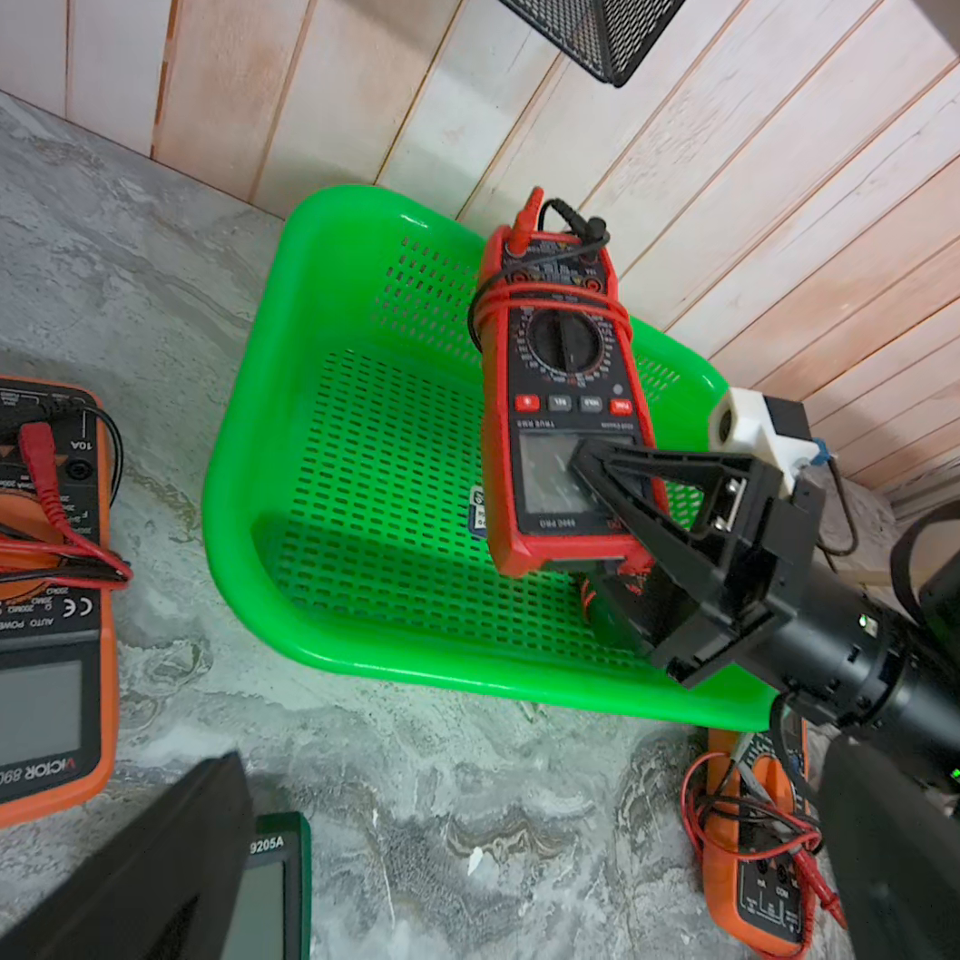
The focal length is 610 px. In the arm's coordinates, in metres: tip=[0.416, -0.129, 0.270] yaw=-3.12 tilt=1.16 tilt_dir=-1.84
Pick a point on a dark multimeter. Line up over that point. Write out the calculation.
Dark multimeter: at (274, 886)
Going straight down, the gripper lands at: (217, 843)
Gap right in the picture ~ -0.032 m, after correcting for the viewing angle (in raw pixels, the point is right of the landing spot)
Gap up in the picture ~ -0.013 m
Picture right, in the arm's axes = (cos(yaw), sin(yaw)) = (cos(-3.12), sin(-3.12)) = (-1.000, -0.022)
Picture up, in the arm's axes = (-sin(yaw), cos(yaw)) = (0.022, -1.000)
Move = gap right * picture right + gap up * picture up = -0.032 * (-1.000, -0.022) + (-0.013) * (0.022, -1.000) = (0.032, 0.014) m
Goal = tip + move = (0.416, -0.129) + (0.032, 0.014) = (0.448, -0.115) m
Length of the move = sqrt(0.032**2 + 0.014**2) = 0.035 m
Lined up to begin with (within 0.02 m)? 0.035 >= 0.02, so no
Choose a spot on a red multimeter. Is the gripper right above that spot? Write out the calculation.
Red multimeter: at (553, 330)
Going straight down, the gripper lands at: (217, 843)
Gap right in the picture ~ 0.067 m
Gap up in the picture ~ 0.189 m
Picture right, in the arm's axes = (cos(yaw), sin(yaw)) = (cos(-3.12), sin(-3.12)) = (-1.000, -0.022)
Picture up, in the arm's axes = (-sin(yaw), cos(yaw)) = (0.022, -1.000)
Move = gap right * picture right + gap up * picture up = 0.067 * (-1.000, -0.022) + 0.189 * (0.022, -1.000) = (-0.063, -0.190) m
Goal = tip + move = (0.416, -0.129) + (-0.063, -0.190) = (0.353, -0.319) m
Length of the move = sqrt((-0.063)**2 + (-0.190)**2) = 0.200 m
Lined up (within 0.02 m)? 0.200 >= 0.02, so no
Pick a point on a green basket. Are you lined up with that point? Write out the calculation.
Green basket: at (353, 572)
Going straight down, the gripper lands at: (217, 843)
Gap right in the picture ~ 0.039 m
Gap up in the picture ~ 0.125 m
Picture right, in the arm's axes = (cos(yaw), sin(yaw)) = (cos(-3.12), sin(-3.12)) = (-1.000, -0.022)
Picture up, in the arm's axes = (-sin(yaw), cos(yaw)) = (0.022, -1.000)
Move = gap right * picture right + gap up * picture up = 0.039 * (-1.000, -0.022) + 0.125 * (0.022, -1.000) = (-0.036, -0.126) m
Goal = tip + move = (0.416, -0.129) + (-0.036, -0.126) = (0.380, -0.255) m
Length of the move = sqrt((-0.036)**2 + (-0.126)**2) = 0.131 m
Lined up (within 0.02 m)? 0.131 >= 0.02, so no
